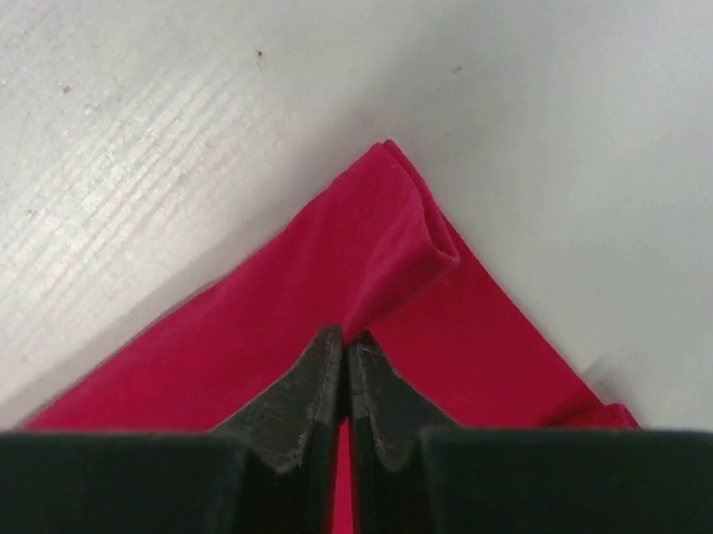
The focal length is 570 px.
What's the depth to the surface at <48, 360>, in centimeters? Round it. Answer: Approximately 20 centimeters.
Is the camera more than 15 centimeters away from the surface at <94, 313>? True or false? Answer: true
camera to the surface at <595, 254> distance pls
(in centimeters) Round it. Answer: The camera is 22 centimeters from the surface at <595, 254>.
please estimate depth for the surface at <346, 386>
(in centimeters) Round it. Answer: 11 centimeters, roughly.
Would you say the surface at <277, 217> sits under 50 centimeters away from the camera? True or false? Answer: true
